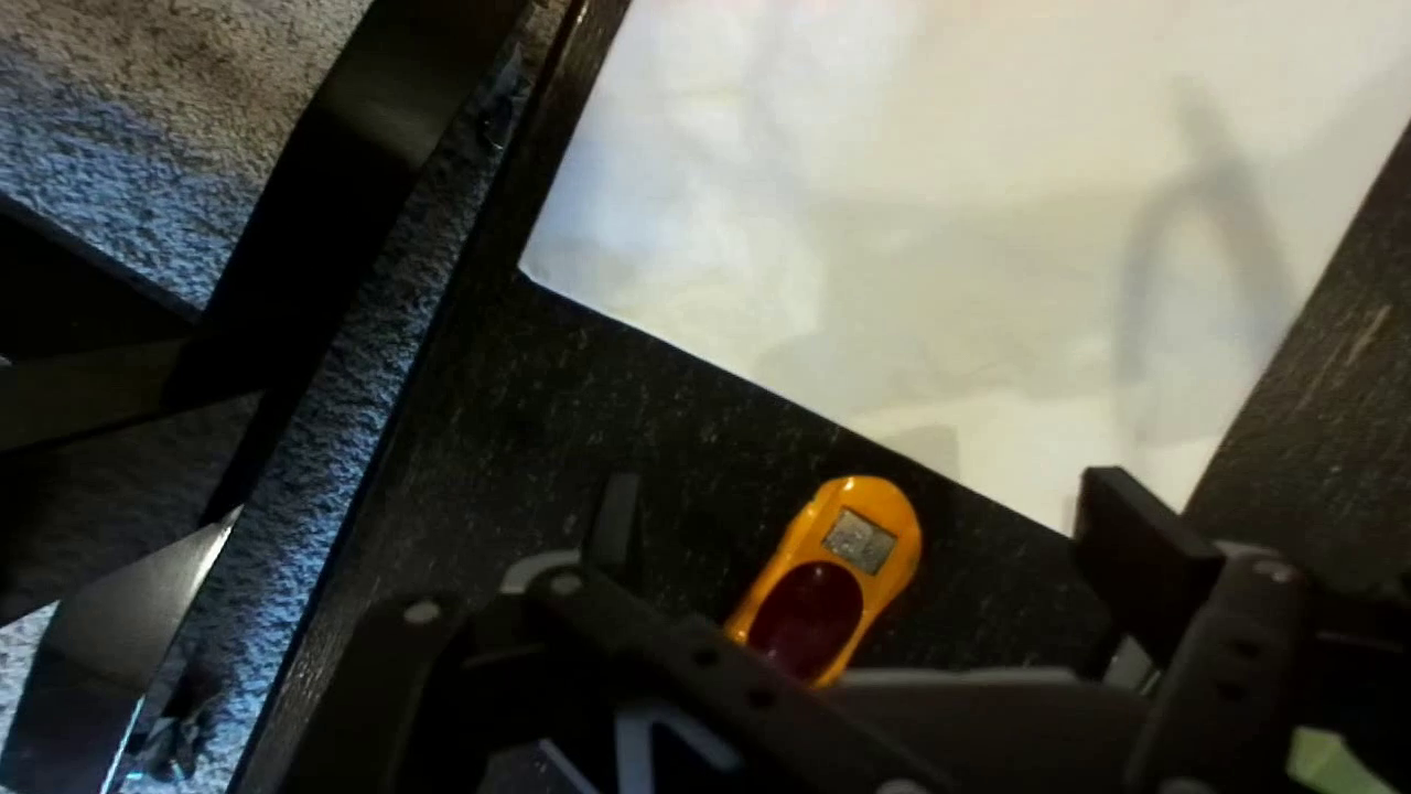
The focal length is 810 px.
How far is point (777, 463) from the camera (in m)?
0.193
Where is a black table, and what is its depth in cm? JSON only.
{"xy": [529, 430], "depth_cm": 19.3}
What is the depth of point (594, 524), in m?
0.135
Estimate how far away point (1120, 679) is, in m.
0.201
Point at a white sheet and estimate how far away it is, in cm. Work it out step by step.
Pixel: (938, 277)
Edge pixels: (519, 265), (1326, 265)
Span in the image = 1326 - 519 = 807 px
True span ≈ 18.4 cm
Distance from the camera = focal length * true span / span in the image = 810 * 18.4 / 807 = 18.5 cm
